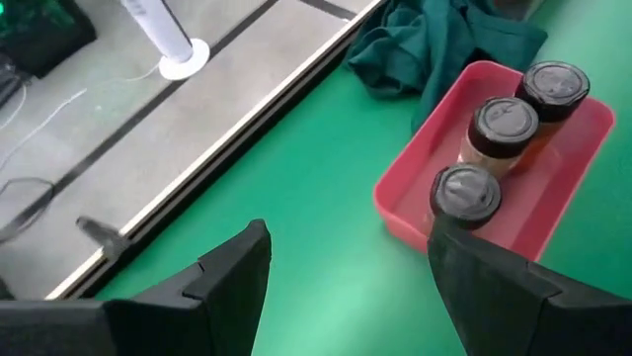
Suppose the photo fades out column by column, beginning on the left. Is the small spice container at <504, 124> gone before the middle of the picture?

no

Does a leftward nudge carry the small spice container at <504, 124> away from the centre or toward the centre of the image?

toward the centre

